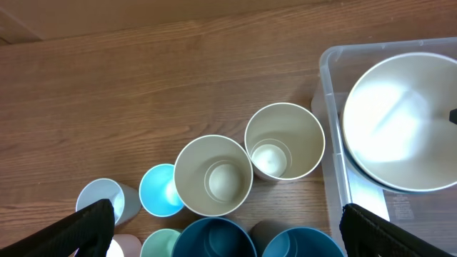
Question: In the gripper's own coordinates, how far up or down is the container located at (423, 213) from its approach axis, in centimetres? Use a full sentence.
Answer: The gripper's vertical error to the container located at (423, 213), expressed in its own frame, is 21.8 centimetres down.

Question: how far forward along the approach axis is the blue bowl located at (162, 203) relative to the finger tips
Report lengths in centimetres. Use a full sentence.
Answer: The forward distance from the fingertips along the gripper's axis to the blue bowl located at (162, 203) is 20.9 centimetres.

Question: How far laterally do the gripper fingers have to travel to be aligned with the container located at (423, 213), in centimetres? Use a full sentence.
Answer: Centering the tool tip on the container located at (423, 213) calls for a sideways translation of 31.9 centimetres right.

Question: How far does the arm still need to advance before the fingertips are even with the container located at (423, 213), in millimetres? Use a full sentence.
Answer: Ignoring sideways offset, the container located at (423, 213) is ahead of the fingertips along the gripper's pointing direction by 209 millimetres.

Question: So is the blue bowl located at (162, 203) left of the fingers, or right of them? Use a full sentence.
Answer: To reach the blue bowl located at (162, 203), the hand has to go left.

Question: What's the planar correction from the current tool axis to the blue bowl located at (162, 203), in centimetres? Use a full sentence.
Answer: In the tool frame, pointing the fingers straight at the blue bowl located at (162, 203) calls for a shift of 10.7 centimetres left and 19.8 centimetres down.

